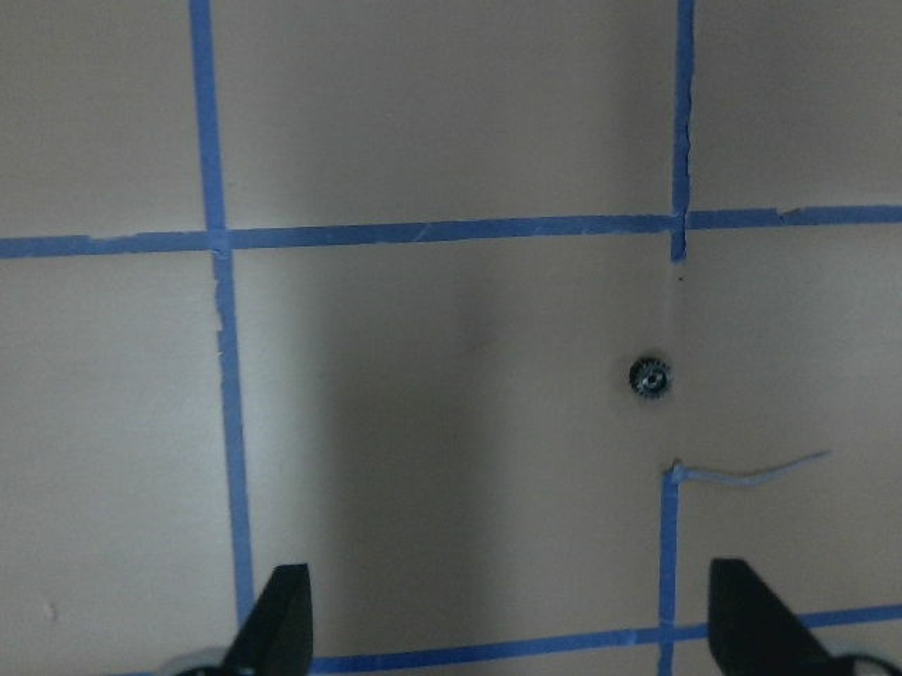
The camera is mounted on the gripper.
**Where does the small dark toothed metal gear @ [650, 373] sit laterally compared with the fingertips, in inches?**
4 inches to the right

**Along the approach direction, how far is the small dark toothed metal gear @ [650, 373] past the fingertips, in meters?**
0.20 meters

